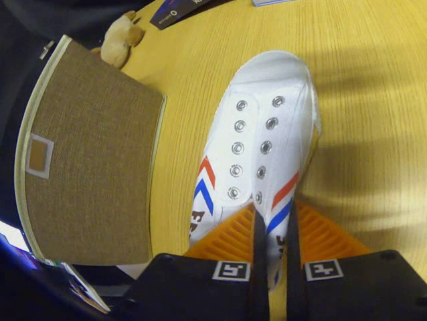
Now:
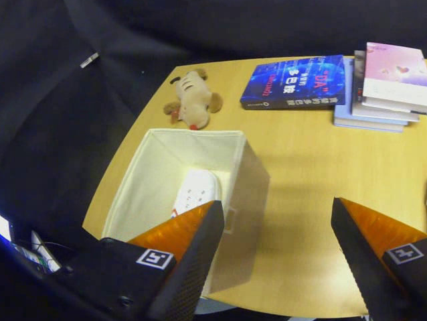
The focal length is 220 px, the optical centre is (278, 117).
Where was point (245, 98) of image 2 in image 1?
[155, 17]
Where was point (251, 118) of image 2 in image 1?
[164, 35]
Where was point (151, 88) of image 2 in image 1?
hidden
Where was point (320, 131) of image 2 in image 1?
[235, 18]
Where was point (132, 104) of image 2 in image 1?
hidden
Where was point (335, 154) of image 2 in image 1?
[254, 41]
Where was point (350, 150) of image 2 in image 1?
[278, 31]
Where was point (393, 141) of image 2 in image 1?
[354, 7]
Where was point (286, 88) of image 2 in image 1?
out of view
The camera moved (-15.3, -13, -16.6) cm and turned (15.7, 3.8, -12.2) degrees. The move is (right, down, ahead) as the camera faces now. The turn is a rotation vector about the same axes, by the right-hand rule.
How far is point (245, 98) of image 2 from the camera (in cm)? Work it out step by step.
Match in image 1: (155, 17)
Lens distortion: too large to triangulate
Depth by eye ≈ 56.5 cm
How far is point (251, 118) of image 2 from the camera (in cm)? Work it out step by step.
Match in image 1: (164, 35)
Lens distortion: too large to triangulate
Depth by eye ≈ 56.6 cm
